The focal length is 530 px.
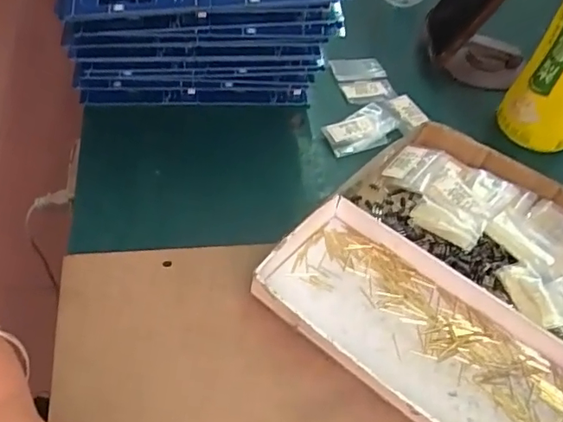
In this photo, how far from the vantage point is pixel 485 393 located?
0.307 metres

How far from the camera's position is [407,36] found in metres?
0.706

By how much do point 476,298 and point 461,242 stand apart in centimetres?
4.0

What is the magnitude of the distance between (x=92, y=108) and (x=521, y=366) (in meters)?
0.372

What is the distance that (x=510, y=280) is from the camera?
1.148 ft

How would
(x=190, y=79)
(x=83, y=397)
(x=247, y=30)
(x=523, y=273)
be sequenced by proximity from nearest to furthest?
1. (x=83, y=397)
2. (x=523, y=273)
3. (x=247, y=30)
4. (x=190, y=79)

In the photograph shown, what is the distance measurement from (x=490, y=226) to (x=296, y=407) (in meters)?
0.183

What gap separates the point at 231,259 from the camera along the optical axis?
34.8cm

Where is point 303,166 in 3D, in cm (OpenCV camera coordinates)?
(1.6, -3.4, 41.8)

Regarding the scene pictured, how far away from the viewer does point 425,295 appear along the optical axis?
345 mm

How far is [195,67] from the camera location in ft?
1.401

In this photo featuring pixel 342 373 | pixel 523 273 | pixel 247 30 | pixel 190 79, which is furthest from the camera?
pixel 190 79

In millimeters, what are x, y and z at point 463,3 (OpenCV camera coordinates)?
(182, -210, 570)

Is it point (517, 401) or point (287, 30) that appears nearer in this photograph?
point (517, 401)

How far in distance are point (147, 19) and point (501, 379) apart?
329 millimetres

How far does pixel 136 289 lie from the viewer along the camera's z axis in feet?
1.073

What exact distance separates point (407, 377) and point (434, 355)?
0.91 inches

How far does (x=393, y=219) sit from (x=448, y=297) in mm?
64

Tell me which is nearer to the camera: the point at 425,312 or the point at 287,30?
the point at 425,312

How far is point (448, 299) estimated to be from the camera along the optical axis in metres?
0.347

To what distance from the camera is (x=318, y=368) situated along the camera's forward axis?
0.307 metres

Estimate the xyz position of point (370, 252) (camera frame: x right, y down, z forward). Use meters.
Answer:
(0.059, 0.029, 0.361)

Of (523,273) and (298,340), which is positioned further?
(523,273)
